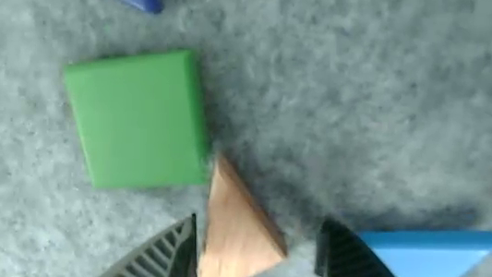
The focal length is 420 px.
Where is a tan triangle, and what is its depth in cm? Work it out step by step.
Pixel: (235, 237)
Opposite edges: (208, 228), (285, 240)
Size in the image = √((285 − 208)² + (240 − 228)²) = 78 px
Real size ≈ 2.1 cm
Depth = focal length × real size / size in the image = 420 × 2.1 / 78 = 11.3 cm
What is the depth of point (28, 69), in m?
0.11
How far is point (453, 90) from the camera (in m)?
0.09
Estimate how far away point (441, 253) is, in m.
0.10
